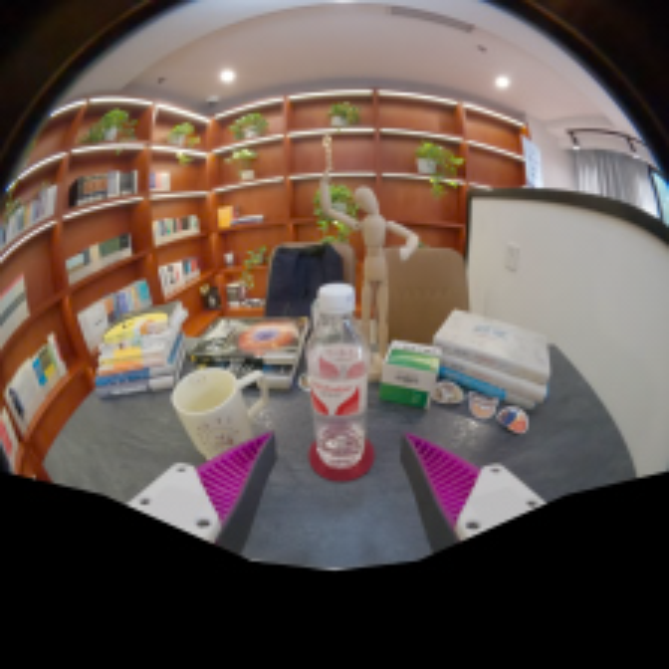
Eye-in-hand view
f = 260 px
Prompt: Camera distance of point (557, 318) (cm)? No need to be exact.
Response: About 52 centimetres

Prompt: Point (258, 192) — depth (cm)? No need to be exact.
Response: About 216 centimetres

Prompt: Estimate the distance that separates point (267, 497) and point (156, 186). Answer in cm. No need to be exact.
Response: About 222 centimetres

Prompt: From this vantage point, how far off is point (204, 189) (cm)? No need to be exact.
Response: About 205 centimetres

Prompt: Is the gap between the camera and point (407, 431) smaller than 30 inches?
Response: Yes

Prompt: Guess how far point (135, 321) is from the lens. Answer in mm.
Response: About 492 millimetres

